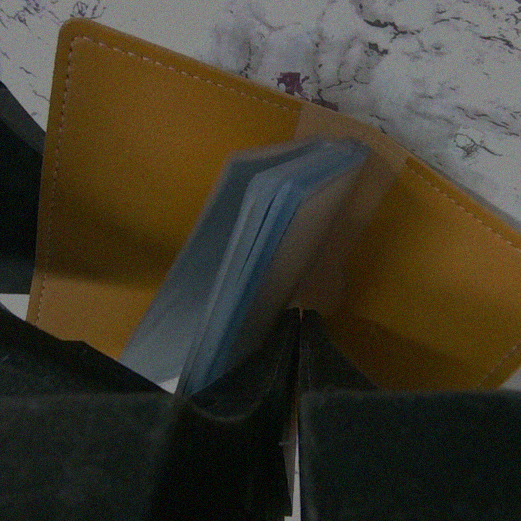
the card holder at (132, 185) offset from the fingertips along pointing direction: 1.0 cm
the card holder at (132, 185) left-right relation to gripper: left
